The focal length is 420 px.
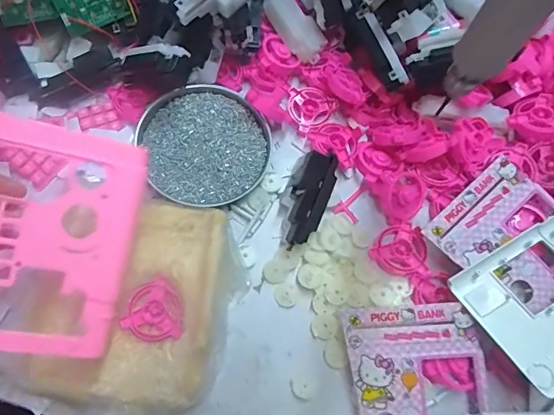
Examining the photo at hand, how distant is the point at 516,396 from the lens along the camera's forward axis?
1.302 feet

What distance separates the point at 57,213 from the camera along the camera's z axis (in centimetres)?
28.2

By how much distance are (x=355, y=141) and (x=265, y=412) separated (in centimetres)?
28.2

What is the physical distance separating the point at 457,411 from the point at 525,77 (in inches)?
13.07

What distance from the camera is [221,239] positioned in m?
0.383

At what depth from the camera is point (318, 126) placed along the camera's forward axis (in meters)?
0.460

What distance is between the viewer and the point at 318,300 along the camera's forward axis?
407mm

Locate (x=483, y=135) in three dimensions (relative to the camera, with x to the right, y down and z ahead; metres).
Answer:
(0.211, -0.074, 0.457)

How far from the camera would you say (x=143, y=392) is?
33.9 cm

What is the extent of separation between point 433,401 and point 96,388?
292 millimetres

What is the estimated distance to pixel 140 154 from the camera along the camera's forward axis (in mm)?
310

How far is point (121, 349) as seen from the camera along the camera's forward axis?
353 mm

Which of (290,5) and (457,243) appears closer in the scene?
(457,243)

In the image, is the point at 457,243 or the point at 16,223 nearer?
the point at 16,223

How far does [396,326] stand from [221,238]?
0.568ft

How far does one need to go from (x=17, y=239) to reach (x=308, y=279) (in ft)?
0.828

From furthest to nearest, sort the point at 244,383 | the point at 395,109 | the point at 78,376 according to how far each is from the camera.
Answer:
the point at 395,109 > the point at 244,383 > the point at 78,376

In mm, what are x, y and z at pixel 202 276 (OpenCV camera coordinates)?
(-69, 62, 379)

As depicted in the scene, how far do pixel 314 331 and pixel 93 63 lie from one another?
1.151 feet

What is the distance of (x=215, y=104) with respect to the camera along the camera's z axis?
1.480 ft

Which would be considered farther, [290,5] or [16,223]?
[290,5]

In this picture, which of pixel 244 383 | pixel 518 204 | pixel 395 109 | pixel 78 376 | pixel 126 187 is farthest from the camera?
pixel 395 109

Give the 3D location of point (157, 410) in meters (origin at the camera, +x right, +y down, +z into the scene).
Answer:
(-0.097, 0.164, 0.336)
